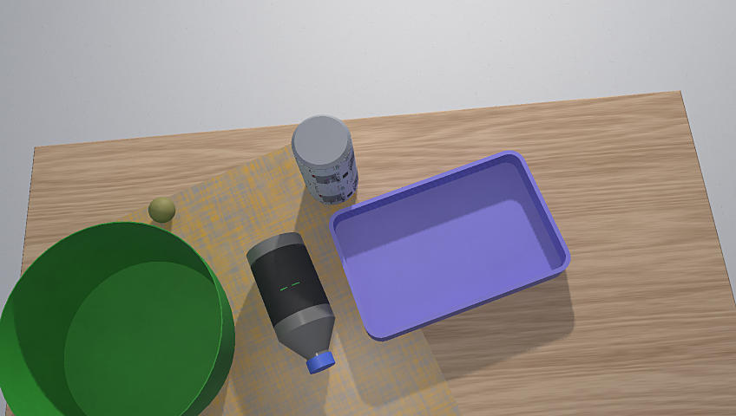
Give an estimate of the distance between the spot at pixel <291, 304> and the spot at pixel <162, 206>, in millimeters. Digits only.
214
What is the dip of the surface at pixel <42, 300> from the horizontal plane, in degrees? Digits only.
83
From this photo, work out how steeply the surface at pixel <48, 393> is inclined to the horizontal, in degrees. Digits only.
80
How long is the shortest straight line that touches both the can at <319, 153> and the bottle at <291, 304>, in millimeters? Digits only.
54
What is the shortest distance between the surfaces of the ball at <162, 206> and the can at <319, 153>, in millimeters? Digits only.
163
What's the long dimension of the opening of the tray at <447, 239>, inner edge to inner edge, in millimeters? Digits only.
238
